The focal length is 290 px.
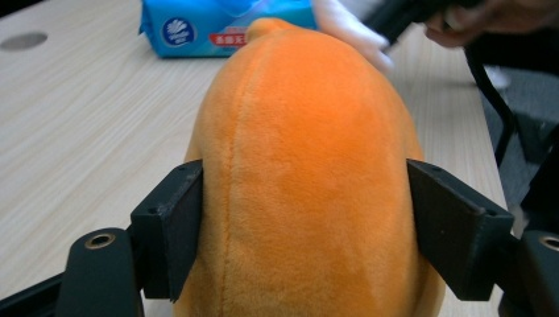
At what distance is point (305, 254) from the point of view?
68 millimetres

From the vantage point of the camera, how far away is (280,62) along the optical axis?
88 mm

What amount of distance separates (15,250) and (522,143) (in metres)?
1.469

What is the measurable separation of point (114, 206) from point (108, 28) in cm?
28.8

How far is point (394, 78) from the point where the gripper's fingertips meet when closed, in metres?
0.231

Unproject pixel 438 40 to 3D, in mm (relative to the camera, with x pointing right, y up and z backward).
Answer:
(116, 86, -207)

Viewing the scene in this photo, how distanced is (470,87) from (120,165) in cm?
32.9

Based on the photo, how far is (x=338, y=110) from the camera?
0.270 ft

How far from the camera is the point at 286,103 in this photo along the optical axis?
0.081 metres

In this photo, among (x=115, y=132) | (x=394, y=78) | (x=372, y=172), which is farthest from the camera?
(x=394, y=78)

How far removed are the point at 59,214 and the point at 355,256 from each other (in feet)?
0.661

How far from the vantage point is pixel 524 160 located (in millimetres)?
1078

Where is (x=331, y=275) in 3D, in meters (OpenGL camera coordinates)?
(0.012, -0.027, -0.066)

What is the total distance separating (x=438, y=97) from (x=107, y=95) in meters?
0.318

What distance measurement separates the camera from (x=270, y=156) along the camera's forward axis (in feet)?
0.248

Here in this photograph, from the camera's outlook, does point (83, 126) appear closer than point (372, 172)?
No

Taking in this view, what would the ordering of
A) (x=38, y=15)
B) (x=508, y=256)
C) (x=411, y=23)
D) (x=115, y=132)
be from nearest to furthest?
(x=508, y=256) → (x=411, y=23) → (x=115, y=132) → (x=38, y=15)

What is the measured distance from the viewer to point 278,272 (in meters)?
0.067

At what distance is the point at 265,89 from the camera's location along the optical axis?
8.4 centimetres

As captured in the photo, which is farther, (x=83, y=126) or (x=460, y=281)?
(x=83, y=126)

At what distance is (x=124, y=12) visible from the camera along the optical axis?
1.312 ft

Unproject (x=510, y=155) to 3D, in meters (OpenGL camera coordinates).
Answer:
(0.891, 0.014, -1.094)

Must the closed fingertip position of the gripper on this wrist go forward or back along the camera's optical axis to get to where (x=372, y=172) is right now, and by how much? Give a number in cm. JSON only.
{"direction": "back", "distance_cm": 3.4}

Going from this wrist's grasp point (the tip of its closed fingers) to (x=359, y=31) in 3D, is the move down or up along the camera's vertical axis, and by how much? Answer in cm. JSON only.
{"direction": "up", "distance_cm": 6.4}

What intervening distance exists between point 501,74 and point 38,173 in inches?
70.05

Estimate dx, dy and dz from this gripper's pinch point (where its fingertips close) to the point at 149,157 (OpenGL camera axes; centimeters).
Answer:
(-11.0, 0.8, -10.6)

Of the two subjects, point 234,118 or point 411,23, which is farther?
point 411,23
